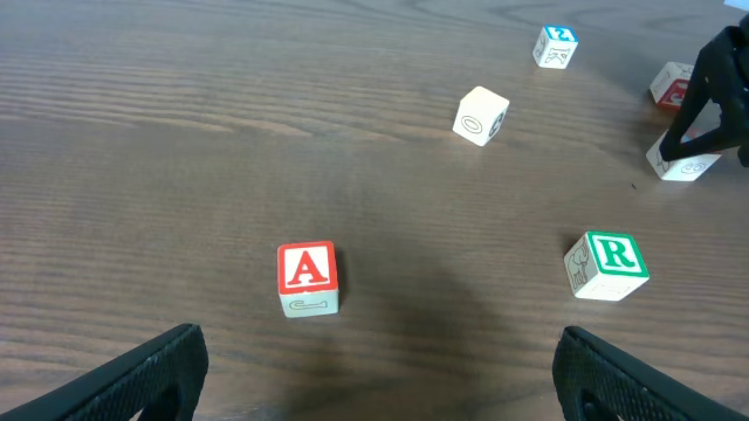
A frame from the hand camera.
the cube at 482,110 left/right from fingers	right 8cm
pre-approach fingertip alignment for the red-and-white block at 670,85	right 27cm, then up 2cm
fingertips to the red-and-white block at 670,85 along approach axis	30cm
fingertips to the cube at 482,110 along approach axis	22cm
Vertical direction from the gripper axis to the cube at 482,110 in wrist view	up
